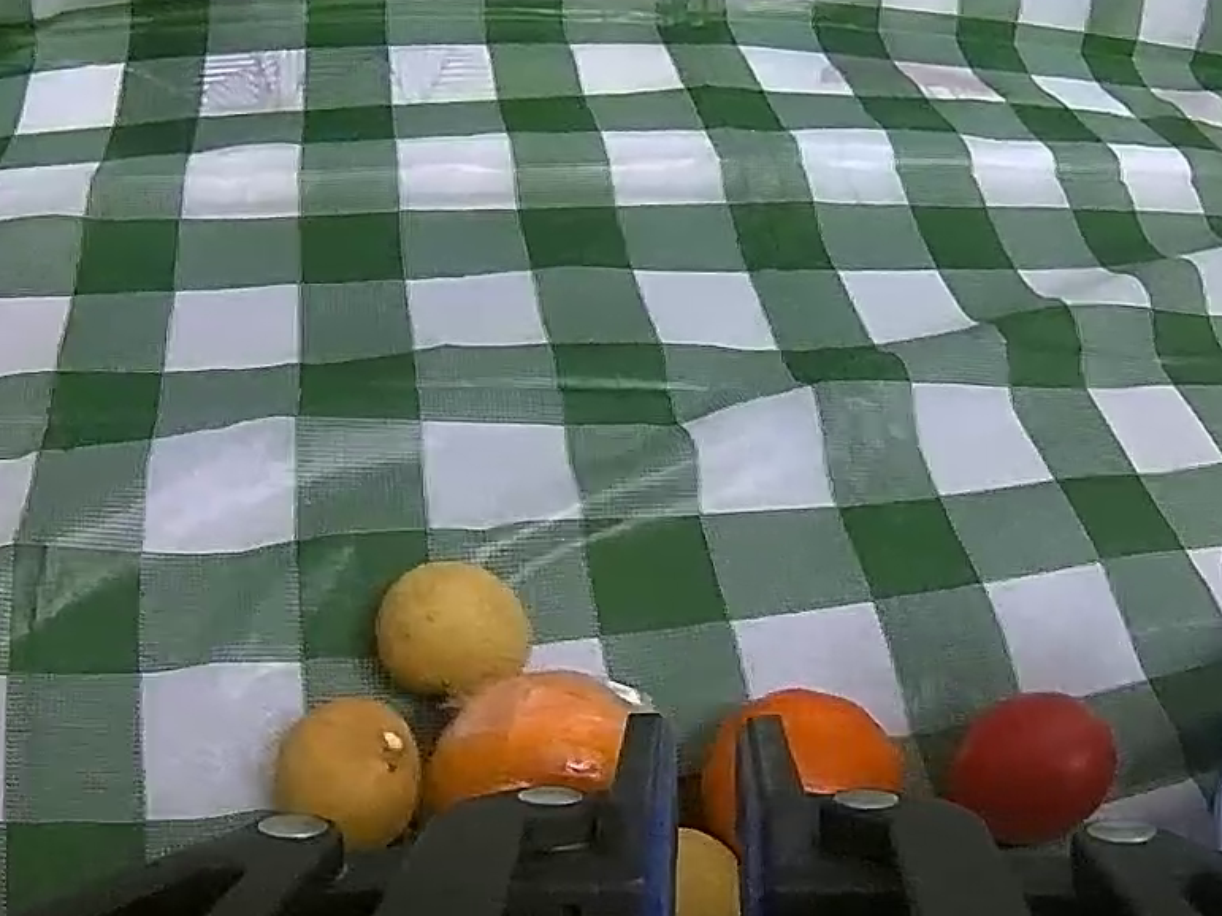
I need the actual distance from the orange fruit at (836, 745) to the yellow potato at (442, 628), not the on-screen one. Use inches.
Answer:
2.9
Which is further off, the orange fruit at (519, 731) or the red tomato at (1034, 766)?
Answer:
red tomato
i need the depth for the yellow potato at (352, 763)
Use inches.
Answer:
7.4
